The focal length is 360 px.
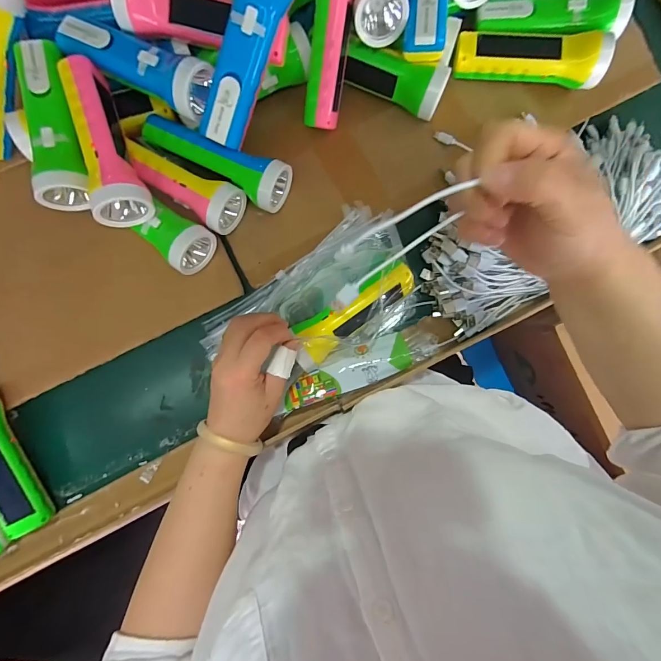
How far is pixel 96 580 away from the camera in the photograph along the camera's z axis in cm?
57.1

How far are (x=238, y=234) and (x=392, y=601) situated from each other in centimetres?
36.7

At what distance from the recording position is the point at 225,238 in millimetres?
417

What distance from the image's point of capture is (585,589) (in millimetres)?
179

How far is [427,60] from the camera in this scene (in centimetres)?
36.6

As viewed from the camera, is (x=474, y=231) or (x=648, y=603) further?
(x=474, y=231)

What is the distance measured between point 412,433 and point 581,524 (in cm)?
13.4

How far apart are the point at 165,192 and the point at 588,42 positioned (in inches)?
18.90

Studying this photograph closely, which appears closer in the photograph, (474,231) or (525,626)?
(525,626)

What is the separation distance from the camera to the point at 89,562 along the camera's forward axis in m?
0.567

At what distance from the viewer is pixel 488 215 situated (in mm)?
221

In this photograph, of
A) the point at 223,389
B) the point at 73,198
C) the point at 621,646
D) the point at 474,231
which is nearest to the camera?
the point at 621,646

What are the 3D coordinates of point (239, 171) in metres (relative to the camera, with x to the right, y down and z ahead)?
(-0.096, -0.170, 0.379)

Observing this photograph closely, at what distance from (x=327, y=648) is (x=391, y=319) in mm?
318

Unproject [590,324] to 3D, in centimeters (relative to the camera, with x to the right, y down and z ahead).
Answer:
(19.1, -0.5, 26.1)

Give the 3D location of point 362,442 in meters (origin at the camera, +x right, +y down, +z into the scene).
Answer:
(0.030, 0.104, 0.334)

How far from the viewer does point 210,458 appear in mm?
338

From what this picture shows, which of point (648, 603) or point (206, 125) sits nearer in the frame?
point (648, 603)

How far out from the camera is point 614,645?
160mm

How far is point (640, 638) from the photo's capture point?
0.522ft

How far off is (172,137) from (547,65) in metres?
0.422

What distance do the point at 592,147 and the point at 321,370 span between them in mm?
424

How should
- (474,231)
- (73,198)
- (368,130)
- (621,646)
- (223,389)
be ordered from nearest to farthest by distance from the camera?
(621,646)
(474,231)
(223,389)
(73,198)
(368,130)
